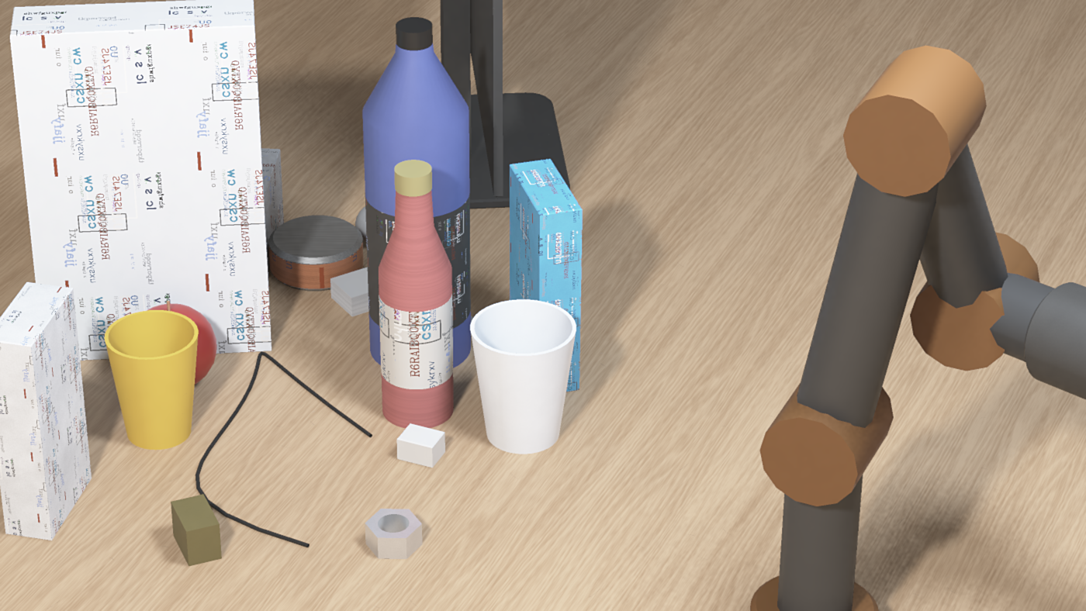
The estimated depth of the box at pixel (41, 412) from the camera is 7.0 feet.
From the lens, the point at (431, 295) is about 7.4 feet away.
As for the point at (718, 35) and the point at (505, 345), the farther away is the point at (718, 35).
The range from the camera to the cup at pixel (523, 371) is 7.3 feet.
